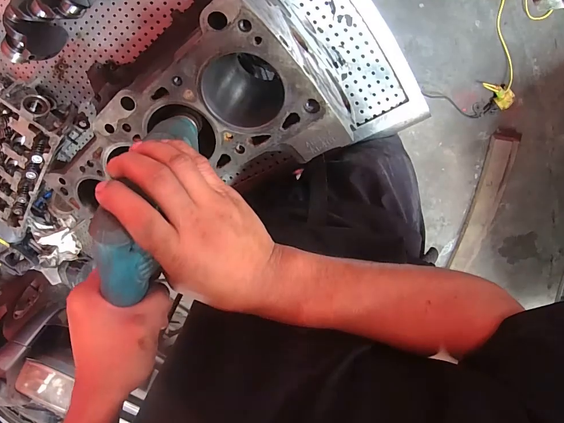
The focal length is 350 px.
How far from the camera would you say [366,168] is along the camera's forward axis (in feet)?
1.69

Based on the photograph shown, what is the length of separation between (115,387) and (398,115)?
0.55 m

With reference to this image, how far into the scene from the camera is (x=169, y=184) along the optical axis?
21.4 centimetres

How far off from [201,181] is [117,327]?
0.12 m

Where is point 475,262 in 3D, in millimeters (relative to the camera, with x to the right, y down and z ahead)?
(1016, 233, 1612)

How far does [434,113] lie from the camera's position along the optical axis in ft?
3.85

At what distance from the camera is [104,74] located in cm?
52.0

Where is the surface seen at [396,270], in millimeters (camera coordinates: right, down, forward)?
(94, 45, 272)

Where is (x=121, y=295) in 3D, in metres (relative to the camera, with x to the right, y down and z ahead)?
(-0.110, 0.058, 0.221)

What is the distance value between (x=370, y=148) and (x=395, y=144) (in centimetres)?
6.1

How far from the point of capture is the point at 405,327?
256 millimetres

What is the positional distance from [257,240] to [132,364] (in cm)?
12.9

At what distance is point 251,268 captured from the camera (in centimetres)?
25.2

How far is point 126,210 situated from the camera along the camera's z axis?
0.19m

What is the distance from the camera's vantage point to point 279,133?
0.31 meters

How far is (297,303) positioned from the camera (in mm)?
257

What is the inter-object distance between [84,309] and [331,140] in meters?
0.25
